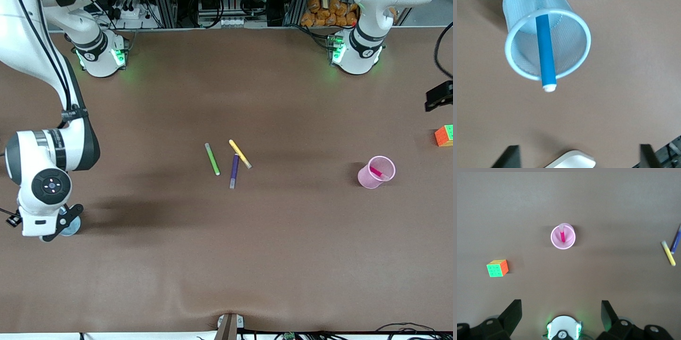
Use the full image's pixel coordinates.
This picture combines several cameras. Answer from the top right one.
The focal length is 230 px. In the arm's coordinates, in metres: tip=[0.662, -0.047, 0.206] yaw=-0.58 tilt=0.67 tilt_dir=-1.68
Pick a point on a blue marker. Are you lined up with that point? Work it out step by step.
Blue marker: at (544, 53)
Going straight down, the gripper lands at: (547, 57)
Gap right in the image: about -0.002 m
Gap up in the image: about 0.003 m
Image right, in the arm's axes = (cos(yaw), sin(yaw)) = (cos(-0.58), sin(-0.58)) = (0.836, -0.548)
Image up, in the arm's axes = (-sin(yaw), cos(yaw)) = (0.548, 0.836)
Move = gap right * image right + gap up * image up = -0.002 * (0.836, -0.548) + 0.003 * (0.548, 0.836) = (0.000, 0.004) m
New position = tip + move = (0.662, -0.047) + (0.000, 0.004) = (0.662, -0.043) m
Length of the move = sqrt(0.000^2 + 0.004^2) = 0.004 m
Lined up (within 0.02 m)? 0.004 < 0.02, so yes
